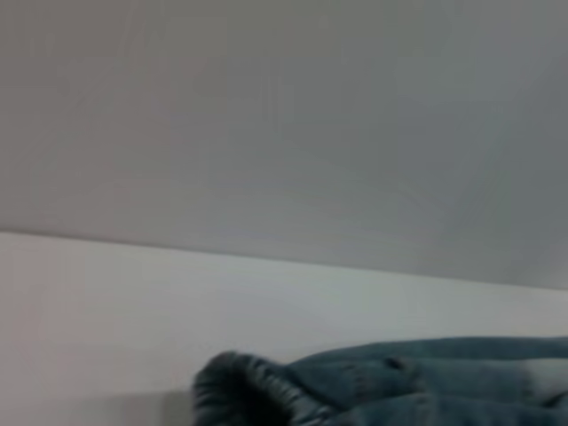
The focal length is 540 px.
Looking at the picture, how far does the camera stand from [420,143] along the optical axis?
0.390 meters

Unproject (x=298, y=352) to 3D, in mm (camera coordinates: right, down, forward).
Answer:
(14, 92, 365)

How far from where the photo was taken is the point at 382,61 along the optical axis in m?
0.331

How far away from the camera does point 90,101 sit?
0.302m

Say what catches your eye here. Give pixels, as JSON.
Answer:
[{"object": "waistband", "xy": [235, 382]}]

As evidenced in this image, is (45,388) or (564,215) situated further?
(564,215)

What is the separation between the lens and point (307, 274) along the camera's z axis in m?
0.439

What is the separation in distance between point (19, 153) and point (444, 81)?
0.870 feet

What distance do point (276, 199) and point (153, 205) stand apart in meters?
0.088

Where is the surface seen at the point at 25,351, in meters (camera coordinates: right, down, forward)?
(-0.126, 0.067, 0.272)

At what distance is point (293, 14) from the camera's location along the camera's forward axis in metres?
0.294

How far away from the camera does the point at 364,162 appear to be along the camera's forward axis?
389 mm

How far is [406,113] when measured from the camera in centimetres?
36.6

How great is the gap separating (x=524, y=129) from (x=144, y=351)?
31.2cm

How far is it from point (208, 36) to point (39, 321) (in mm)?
177

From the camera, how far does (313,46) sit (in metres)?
0.312

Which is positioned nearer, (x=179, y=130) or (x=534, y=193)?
(x=179, y=130)

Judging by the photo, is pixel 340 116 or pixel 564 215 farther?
pixel 564 215
